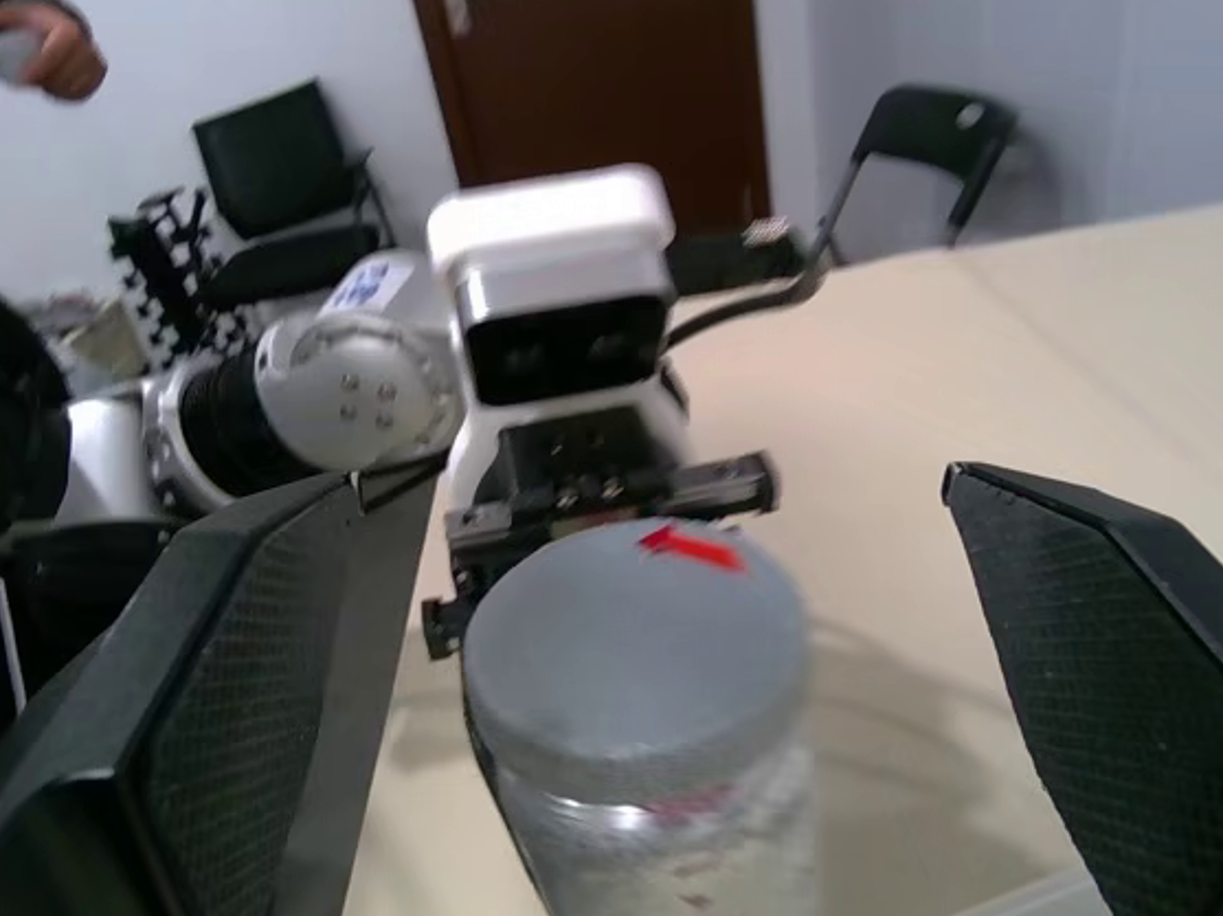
In reality, the grey lid is 2 inches wide.
In this image, the depth of the grey lid is roughly 5 inches.
